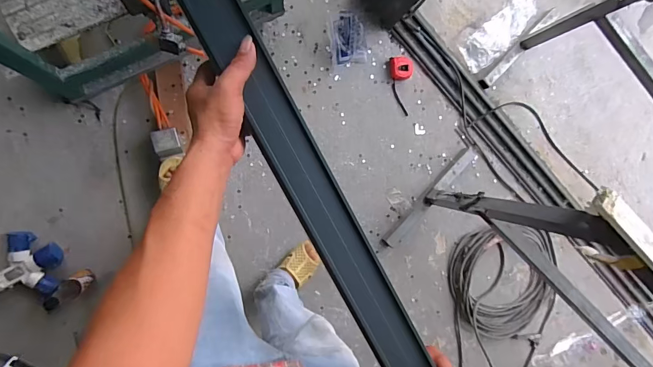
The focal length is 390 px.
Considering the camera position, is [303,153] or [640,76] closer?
[303,153]

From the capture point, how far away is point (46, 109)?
45.28 inches

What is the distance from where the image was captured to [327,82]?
1257 millimetres

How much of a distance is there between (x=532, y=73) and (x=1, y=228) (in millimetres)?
1783

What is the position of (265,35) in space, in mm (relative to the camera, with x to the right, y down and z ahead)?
(-193, -468, 1213)

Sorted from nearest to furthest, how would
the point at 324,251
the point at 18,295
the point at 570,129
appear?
1. the point at 324,251
2. the point at 18,295
3. the point at 570,129

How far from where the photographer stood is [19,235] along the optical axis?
1118 millimetres

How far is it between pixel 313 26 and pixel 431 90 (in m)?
0.449

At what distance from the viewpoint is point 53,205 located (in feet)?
3.846

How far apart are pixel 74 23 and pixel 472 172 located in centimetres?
124.3

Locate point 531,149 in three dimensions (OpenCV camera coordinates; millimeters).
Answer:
(753, -124, 1406)

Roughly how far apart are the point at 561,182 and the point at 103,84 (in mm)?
1547

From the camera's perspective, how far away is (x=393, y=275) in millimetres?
1343

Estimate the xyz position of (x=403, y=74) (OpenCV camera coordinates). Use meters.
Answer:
(0.253, -0.359, 1.258)

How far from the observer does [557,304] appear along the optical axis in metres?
1.415

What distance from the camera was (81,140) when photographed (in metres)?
1.179

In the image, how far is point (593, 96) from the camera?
142.3 cm

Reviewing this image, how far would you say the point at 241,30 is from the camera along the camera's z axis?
0.418 metres

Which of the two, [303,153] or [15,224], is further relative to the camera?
[15,224]

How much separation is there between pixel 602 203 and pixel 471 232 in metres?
0.781

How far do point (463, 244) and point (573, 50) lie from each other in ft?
2.669

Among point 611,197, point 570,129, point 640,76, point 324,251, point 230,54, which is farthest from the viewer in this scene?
point 570,129

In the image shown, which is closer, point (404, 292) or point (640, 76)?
point (640, 76)
